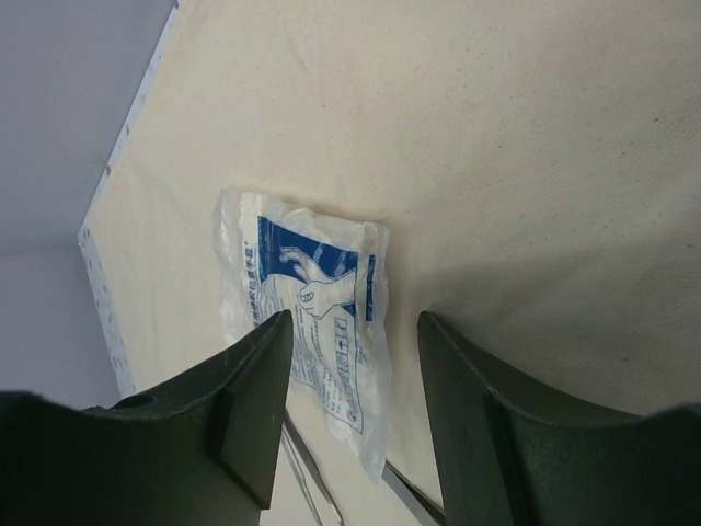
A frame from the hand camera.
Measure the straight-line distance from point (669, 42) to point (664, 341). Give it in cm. 6
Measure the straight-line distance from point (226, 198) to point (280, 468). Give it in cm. 16
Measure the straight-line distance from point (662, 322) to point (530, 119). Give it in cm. 5
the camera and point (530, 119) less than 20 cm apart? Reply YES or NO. YES.
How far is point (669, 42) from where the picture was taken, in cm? 8
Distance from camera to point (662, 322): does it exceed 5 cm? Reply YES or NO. YES.
